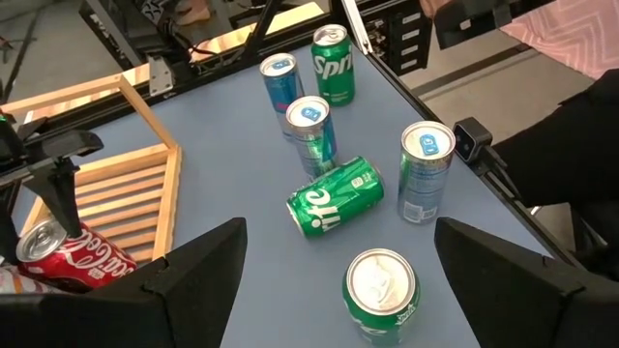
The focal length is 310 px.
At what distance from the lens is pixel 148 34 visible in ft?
1.866

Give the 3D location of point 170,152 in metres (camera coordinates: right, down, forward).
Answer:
(-0.245, -0.042, 0.540)

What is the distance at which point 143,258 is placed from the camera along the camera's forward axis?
44.1 cm

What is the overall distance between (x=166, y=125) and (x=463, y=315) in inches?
23.44

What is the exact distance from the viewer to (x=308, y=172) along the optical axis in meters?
0.438

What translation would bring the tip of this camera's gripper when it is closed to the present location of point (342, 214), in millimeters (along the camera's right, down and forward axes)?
(27, 28, 278)

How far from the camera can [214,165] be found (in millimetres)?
534

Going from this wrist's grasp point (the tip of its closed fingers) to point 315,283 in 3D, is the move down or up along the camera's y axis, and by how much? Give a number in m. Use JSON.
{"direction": "down", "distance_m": 0.114}

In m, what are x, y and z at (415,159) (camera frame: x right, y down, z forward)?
(0.102, -0.016, 0.310)

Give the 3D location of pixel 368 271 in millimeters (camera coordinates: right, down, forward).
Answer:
(48, 80, 264)

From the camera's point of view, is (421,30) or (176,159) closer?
(176,159)

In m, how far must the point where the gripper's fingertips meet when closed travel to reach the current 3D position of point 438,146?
0.235

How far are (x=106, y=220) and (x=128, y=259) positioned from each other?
12.0cm

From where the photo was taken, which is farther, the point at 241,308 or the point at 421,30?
the point at 421,30

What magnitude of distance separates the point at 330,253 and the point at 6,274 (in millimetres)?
331

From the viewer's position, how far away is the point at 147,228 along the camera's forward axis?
47.3cm

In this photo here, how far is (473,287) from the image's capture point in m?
0.085

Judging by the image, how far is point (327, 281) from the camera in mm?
387

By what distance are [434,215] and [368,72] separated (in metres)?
0.337

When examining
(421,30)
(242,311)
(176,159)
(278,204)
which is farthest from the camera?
(421,30)

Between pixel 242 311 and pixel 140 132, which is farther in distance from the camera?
pixel 140 132

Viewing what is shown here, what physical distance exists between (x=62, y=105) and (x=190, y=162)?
39.1cm

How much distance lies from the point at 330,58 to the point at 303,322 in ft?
1.208

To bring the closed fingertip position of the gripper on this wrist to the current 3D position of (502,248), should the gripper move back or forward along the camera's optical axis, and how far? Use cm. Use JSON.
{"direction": "back", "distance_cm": 3.1}

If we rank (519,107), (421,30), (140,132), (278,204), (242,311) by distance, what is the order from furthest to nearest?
1. (519,107)
2. (421,30)
3. (140,132)
4. (278,204)
5. (242,311)

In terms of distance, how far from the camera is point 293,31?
0.686 metres

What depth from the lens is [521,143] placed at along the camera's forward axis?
419mm
